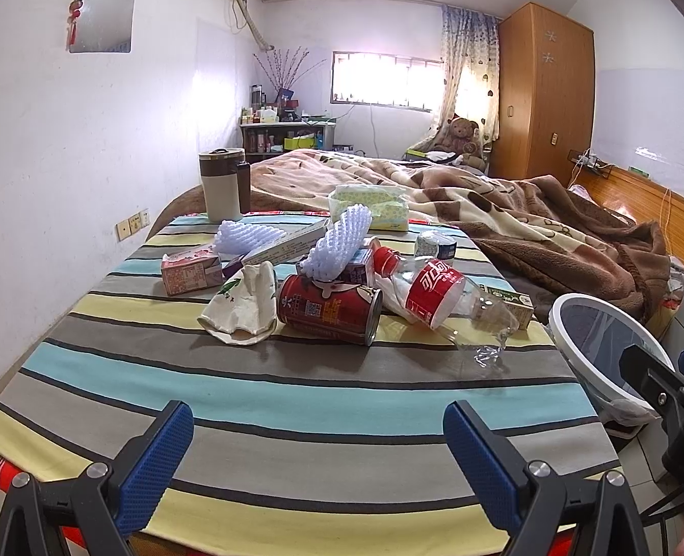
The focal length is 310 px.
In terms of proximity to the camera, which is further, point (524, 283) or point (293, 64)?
point (293, 64)

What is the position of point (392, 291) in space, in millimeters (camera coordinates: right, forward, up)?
(51, 313, -13)

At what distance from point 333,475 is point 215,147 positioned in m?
2.275

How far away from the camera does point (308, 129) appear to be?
239.5cm

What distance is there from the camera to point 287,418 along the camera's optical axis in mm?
195

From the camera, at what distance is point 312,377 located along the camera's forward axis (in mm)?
233

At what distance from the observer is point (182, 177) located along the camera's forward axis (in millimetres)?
1642

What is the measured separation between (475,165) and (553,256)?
6.734ft

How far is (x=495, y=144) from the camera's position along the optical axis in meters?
2.351

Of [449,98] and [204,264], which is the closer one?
[204,264]

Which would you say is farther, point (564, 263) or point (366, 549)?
point (564, 263)

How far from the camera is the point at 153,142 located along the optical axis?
1.314 metres

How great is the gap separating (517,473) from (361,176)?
125.0cm

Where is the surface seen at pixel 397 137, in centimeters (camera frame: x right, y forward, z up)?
(51.1, 259.4, 126.6)

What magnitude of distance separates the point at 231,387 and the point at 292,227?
0.352m

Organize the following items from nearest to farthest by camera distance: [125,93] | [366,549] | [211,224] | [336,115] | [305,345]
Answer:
[366,549], [305,345], [211,224], [125,93], [336,115]

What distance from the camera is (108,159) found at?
1.025m

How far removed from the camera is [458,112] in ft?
7.605

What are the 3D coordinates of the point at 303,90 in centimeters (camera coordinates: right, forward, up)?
(-31.2, 246.3, 171.4)

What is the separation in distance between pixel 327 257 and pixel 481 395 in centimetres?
16.8

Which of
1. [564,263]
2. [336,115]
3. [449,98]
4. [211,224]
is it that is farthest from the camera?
[336,115]

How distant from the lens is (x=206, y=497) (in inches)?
5.27

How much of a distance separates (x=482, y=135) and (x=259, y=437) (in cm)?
286.3
